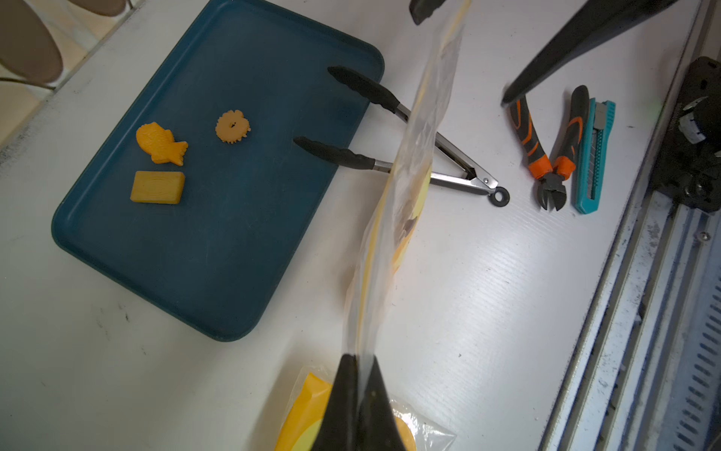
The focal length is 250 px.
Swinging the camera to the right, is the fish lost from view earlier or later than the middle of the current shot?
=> Earlier
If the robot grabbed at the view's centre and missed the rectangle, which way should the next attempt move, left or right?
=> Left
